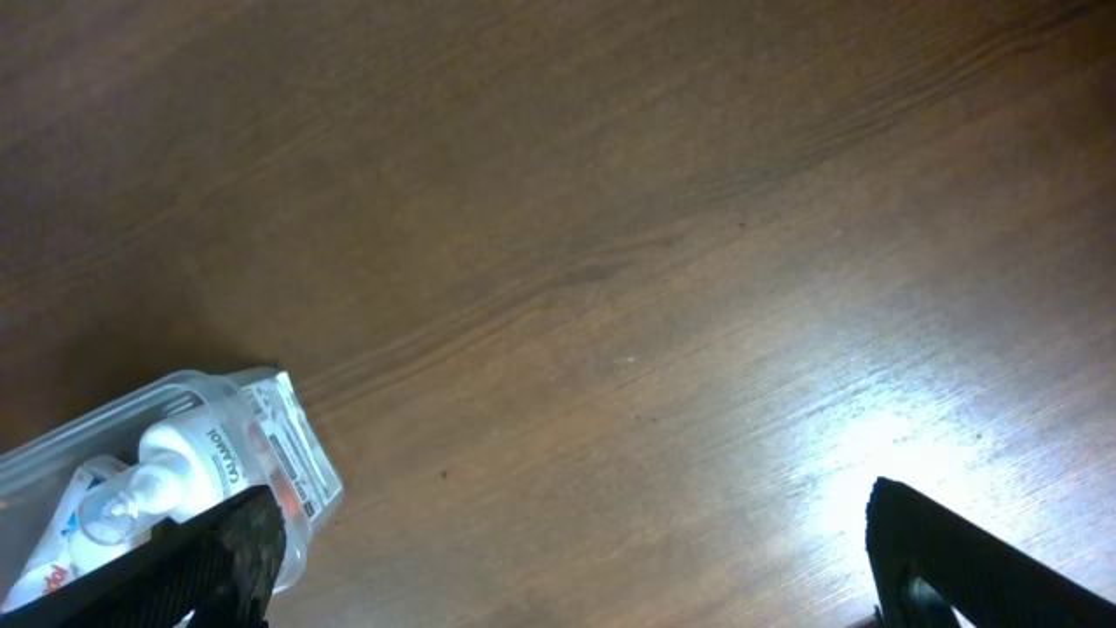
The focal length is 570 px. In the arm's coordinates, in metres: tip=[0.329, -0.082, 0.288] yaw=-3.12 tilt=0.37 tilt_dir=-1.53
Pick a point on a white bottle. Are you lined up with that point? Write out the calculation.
White bottle: at (187, 477)
Where the gripper would land: (559, 338)
Offset right in the picture ≈ -0.200 m
Offset up in the picture ≈ -0.066 m
Picture right, in the arm's axes = (cos(yaw), sin(yaw)) = (cos(-3.12), sin(-3.12)) = (-1.000, -0.022)
Picture up, in the arm's axes = (-sin(yaw), cos(yaw)) = (0.022, -1.000)
Move = offset right * picture right + offset up * picture up = -0.200 * (-1.000, -0.022) + (-0.066) * (0.022, -1.000) = (0.199, 0.070) m
New position = tip + move = (0.329, -0.082) + (0.199, 0.070) = (0.528, -0.012) m
Length of the move = sqrt(0.199^2 + 0.070^2) = 0.211 m
Lined up (within 0.02 m)? 0.211 >= 0.02, so no
